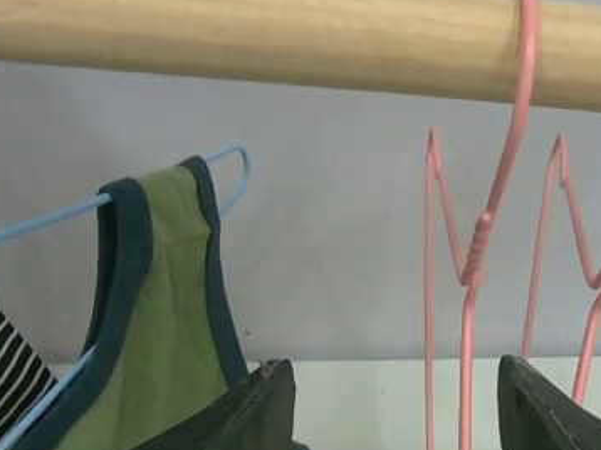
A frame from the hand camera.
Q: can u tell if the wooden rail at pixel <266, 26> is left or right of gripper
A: left
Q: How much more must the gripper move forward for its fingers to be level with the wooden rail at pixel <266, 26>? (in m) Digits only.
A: 0.07
